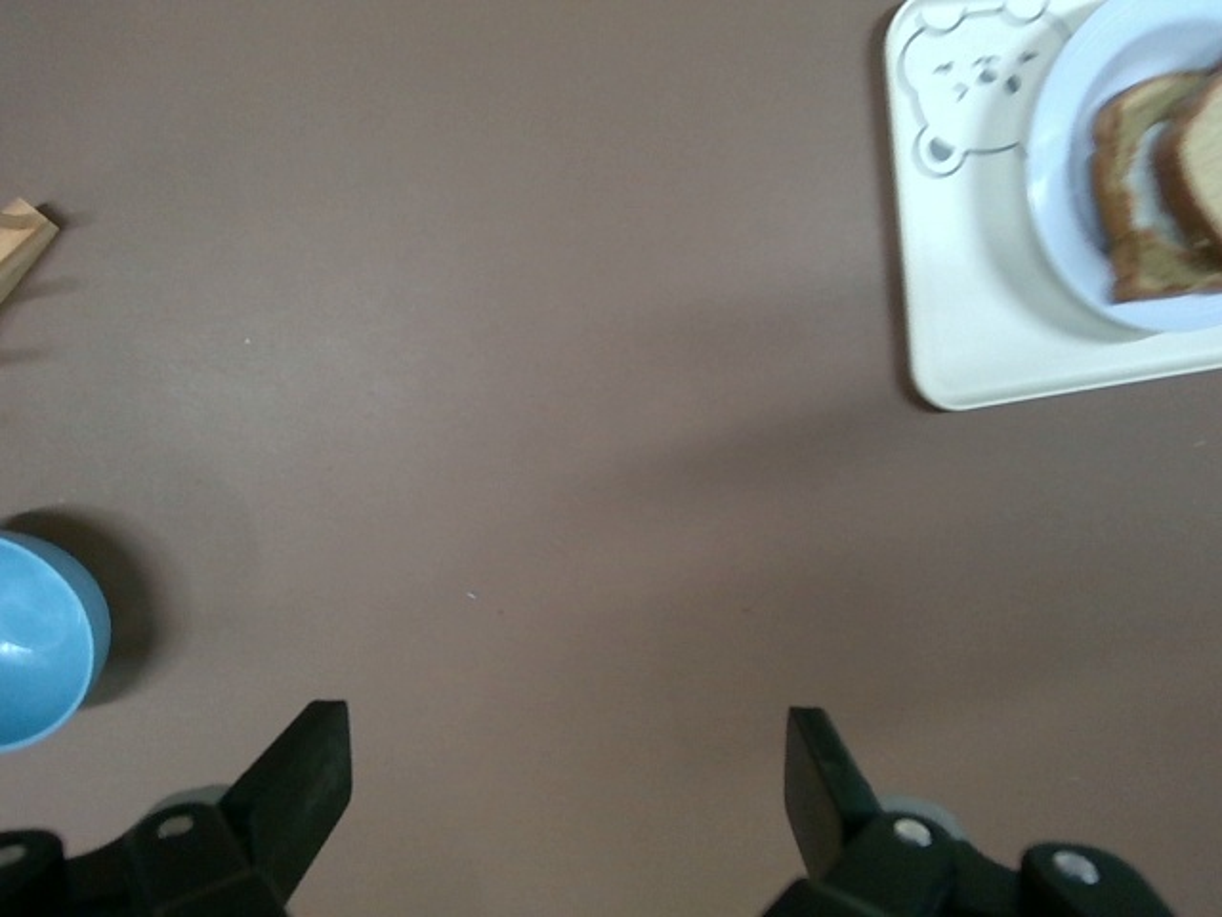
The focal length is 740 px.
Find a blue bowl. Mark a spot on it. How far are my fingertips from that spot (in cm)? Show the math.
Where the fingertips would meet: at (570, 746), depth: about 16.4 cm
Blue bowl: at (52, 606), depth: about 46.0 cm
Forward = object depth - fingertip depth = 46.0 - 16.4 = 29.6 cm
Right of the fingertips: about -34.4 cm
Down from the fingertips: about 2.6 cm
Total distance = sqrt(forward^2 + right^2 + down^2) = sqrt(29.6^2 + (-34.4)^2 + 2.6^2) = 45.5 cm
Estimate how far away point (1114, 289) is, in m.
0.480
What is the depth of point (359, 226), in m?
0.456
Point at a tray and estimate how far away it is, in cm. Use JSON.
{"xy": [999, 335], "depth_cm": 50.4}
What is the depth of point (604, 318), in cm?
47.9
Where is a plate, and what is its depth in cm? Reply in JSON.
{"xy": [1135, 39], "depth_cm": 47.3}
